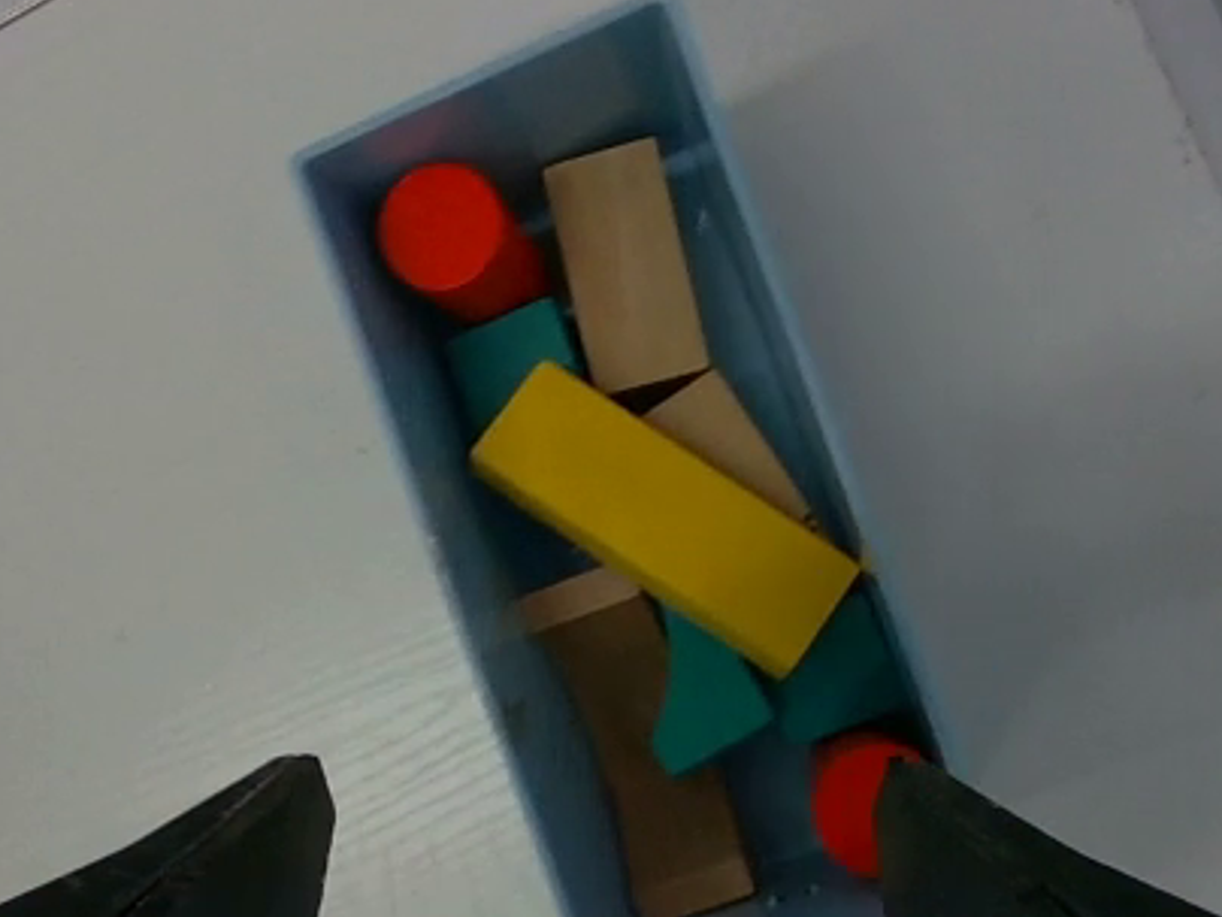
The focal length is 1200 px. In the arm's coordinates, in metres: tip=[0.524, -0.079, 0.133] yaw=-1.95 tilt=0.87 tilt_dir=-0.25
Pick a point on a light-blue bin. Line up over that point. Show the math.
Light-blue bin: pixel (615, 80)
Going straight down, the gripper lands at: (673, 721)
Offset right in the picture ~ -0.006 m
Offset up in the picture ~ 0.120 m
Picture right, in the arm's axes = (cos(yaw), sin(yaw)) = (cos(-1.95), sin(-1.95)) = (-0.370, -0.929)
Picture up, in the arm's axes = (-sin(yaw), cos(yaw)) = (0.929, -0.370)
Move = offset right * picture right + offset up * picture up = -0.006 * (-0.370, -0.929) + 0.120 * (0.929, -0.370) = (0.114, -0.039) m
New position = tip + move = (0.524, -0.079) + (0.114, -0.039) = (0.638, -0.118) m
Distance to move = sqrt(0.114**2 + (-0.039)**2) = 0.120 m
Lined up to begin with (within 0.02 m)? 0.120 >= 0.02, so no
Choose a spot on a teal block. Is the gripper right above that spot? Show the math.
Teal block: pixel (715, 706)
Going straight down, the gripper lands at: (673, 721)
Offset right in the picture ~ 0.010 m
Offset up in the picture ~ 0.003 m
Picture right, in the arm's axes = (cos(yaw), sin(yaw)) = (cos(-1.95), sin(-1.95)) = (-0.370, -0.929)
Picture up, in the arm's axes = (-sin(yaw), cos(yaw)) = (0.929, -0.370)
Move = offset right * picture right + offset up * picture up = 0.010 * (-0.370, -0.929) + 0.003 * (0.929, -0.370) = (-0.001, -0.010) m
New position = tip + move = (0.524, -0.079) + (-0.001, -0.010) = (0.523, -0.089) m
Distance to move = sqrt((-0.001)**2 + (-0.010)**2) = 0.010 m
Lined up (within 0.02 m)? 0.010 < 0.02, so yes
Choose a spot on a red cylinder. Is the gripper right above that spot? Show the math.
Red cylinder: pixel (455, 243)
Going straight down, the gripper lands at: (673, 721)
Offset right in the picture ~ -0.038 m
Offset up in the picture ~ 0.092 m
Picture right, in the arm's axes = (cos(yaw), sin(yaw)) = (cos(-1.95), sin(-1.95)) = (-0.370, -0.929)
Picture up, in the arm's axes = (-sin(yaw), cos(yaw)) = (0.929, -0.370)
Move = offset right * picture right + offset up * picture up = -0.038 * (-0.370, -0.929) + 0.092 * (0.929, -0.370) = (0.100, 0.001) m
New position = tip + move = (0.524, -0.079) + (0.100, 0.001) = (0.624, -0.078) m
Distance to move = sqrt(0.100**2 + 0.001**2) = 0.100 m
Lined up (within 0.02 m)? 0.100 >= 0.02, so no
